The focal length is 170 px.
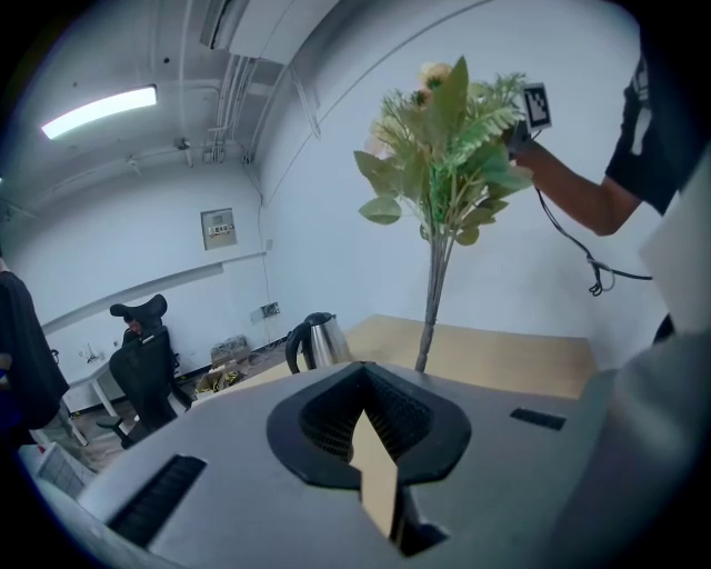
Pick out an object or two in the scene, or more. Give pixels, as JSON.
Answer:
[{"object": "flowers", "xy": [444, 155]}]

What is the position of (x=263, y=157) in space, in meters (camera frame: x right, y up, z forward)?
(-1.311, 1.767, 1.808)

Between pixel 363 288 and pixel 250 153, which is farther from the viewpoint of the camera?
pixel 250 153

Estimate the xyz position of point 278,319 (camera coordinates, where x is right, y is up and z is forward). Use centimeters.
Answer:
(-124.1, -54.1, 242.1)

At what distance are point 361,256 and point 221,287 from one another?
214.5 cm

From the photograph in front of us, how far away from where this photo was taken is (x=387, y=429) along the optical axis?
7.8 centimetres

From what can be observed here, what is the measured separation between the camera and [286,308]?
2.415m

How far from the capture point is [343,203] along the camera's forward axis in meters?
0.947

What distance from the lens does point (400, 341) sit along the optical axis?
0.648m

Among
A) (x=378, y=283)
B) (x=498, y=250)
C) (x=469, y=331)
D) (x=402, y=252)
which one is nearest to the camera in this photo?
(x=498, y=250)

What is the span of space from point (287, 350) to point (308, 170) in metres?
1.300

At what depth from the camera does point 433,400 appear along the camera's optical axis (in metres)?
0.061

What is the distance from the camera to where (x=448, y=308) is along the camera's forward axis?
2.148 ft

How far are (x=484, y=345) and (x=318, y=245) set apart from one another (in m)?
1.212

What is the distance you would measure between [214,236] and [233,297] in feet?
2.931

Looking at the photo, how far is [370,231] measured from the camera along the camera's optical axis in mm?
859

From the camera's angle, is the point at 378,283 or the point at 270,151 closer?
the point at 378,283

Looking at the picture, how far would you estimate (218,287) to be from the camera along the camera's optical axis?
6.247ft
